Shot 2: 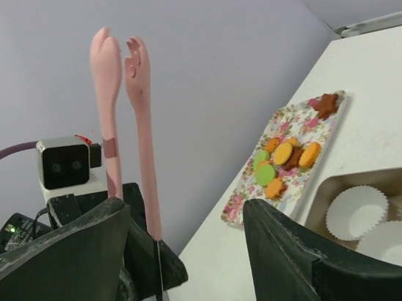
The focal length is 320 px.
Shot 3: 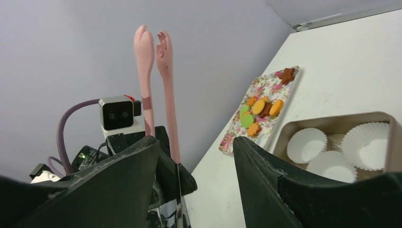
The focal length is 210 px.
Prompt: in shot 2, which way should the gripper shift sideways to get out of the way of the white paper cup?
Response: left

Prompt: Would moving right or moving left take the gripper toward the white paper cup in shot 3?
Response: right

